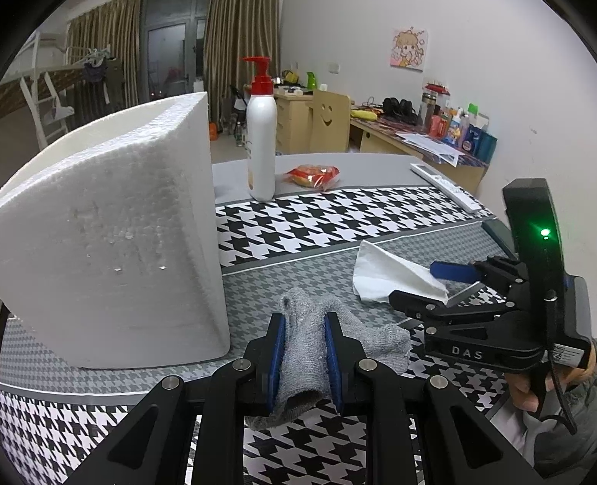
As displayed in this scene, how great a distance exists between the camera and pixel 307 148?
1.39 meters

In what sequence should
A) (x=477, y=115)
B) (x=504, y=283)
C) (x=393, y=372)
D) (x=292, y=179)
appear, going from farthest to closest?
(x=477, y=115) → (x=292, y=179) → (x=504, y=283) → (x=393, y=372)

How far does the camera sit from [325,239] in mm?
268

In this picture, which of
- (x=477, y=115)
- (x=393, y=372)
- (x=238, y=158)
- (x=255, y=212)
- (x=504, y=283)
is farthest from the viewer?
(x=238, y=158)

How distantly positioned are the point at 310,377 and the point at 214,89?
364.4 centimetres

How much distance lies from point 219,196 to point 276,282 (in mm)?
179

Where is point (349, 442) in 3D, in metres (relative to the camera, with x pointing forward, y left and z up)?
(0.113, -0.034, -0.132)

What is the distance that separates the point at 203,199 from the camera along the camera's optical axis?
4.88 inches

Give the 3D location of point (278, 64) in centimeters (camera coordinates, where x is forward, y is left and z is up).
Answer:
(273.1, 30.6, 261.1)

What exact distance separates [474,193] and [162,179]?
1286 millimetres

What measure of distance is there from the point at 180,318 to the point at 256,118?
0.23 meters

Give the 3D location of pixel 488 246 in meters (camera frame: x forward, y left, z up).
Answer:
(0.291, -0.307, -0.001)

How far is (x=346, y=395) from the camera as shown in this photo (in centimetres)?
6.0

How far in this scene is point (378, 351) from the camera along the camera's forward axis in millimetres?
95

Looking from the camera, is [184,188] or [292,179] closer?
[184,188]

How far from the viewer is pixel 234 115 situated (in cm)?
266.6

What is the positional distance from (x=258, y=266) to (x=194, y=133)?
0.15m

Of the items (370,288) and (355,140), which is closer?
(370,288)

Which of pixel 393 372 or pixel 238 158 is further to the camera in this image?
pixel 238 158

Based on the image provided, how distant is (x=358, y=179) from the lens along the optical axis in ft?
1.31

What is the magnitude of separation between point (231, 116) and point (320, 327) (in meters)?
3.25

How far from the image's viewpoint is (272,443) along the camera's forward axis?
4.37 inches

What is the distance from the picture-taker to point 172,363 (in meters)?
0.14
